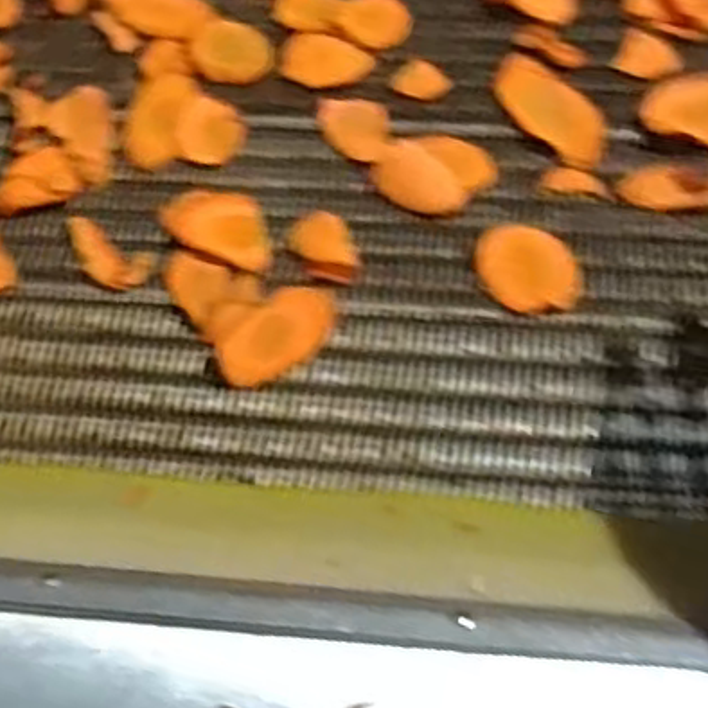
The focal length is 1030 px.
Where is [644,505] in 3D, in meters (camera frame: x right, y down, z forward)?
(0.128, 0.067, 0.495)

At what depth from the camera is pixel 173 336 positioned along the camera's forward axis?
512 millimetres

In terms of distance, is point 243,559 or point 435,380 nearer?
point 243,559

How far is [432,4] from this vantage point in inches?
24.40

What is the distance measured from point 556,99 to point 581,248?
90 millimetres

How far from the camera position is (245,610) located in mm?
411

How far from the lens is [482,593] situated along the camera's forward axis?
1.396 ft

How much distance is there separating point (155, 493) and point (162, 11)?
0.311m

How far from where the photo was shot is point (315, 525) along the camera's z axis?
0.446 metres

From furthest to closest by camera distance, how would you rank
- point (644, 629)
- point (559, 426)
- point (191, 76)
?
point (191, 76) → point (559, 426) → point (644, 629)

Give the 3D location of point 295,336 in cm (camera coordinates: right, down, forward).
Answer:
(-3.0, -0.9, 51.4)

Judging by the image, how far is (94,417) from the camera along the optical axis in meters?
0.494

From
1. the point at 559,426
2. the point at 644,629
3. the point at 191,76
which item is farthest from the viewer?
the point at 191,76

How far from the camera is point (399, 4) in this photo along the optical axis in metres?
0.616

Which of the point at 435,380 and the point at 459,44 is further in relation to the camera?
the point at 459,44

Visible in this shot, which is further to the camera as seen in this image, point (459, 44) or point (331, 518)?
point (459, 44)

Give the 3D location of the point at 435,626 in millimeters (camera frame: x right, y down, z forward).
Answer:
(29, 103, 410)

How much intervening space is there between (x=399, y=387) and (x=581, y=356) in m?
0.092

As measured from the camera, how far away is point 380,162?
0.559 metres

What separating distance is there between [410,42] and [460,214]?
0.123 meters

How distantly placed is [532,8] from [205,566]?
0.389 m

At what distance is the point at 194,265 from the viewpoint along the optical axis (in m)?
0.526

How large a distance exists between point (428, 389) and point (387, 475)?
1.86 inches
